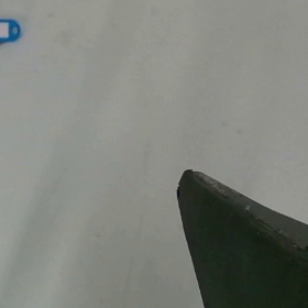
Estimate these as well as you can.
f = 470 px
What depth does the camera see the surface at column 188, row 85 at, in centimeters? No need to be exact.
40cm
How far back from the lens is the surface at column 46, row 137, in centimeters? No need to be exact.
39cm
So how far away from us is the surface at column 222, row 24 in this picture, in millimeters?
424mm
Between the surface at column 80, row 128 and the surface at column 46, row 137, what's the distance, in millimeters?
30mm
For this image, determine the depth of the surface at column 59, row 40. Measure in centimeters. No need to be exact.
45cm
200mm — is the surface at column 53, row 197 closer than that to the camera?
no
